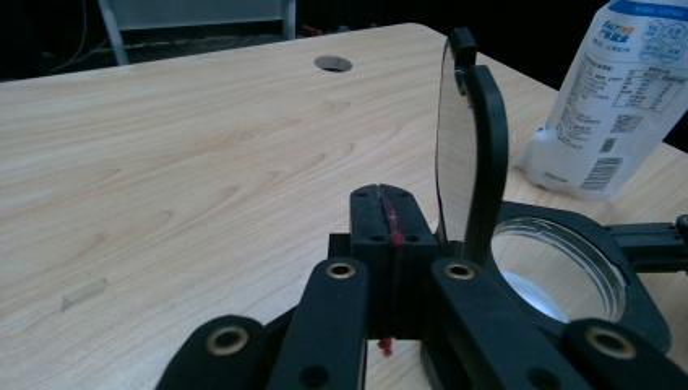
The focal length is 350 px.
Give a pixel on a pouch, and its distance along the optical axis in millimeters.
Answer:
(610, 106), 260 millimeters

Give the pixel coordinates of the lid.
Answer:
(474, 155)

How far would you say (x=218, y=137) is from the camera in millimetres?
313

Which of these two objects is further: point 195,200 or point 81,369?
point 195,200

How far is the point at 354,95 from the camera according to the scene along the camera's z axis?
40.2 centimetres

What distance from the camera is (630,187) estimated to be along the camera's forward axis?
343mm

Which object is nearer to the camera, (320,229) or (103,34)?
(320,229)

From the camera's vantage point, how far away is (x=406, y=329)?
0.082 m

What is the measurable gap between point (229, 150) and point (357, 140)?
0.388 ft

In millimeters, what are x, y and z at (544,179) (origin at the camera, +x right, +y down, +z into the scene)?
(184, -14, 318)

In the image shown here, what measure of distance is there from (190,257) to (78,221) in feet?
0.266

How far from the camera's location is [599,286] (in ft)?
0.526

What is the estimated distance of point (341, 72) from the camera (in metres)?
0.439

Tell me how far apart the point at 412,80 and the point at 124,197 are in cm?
35.1

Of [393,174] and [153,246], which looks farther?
[393,174]

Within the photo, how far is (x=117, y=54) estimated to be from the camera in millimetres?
1326

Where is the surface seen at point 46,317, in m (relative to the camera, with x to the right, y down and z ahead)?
(-0.157, 0.065, 0.185)

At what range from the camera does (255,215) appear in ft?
0.835

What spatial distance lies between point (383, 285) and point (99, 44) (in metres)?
1.757
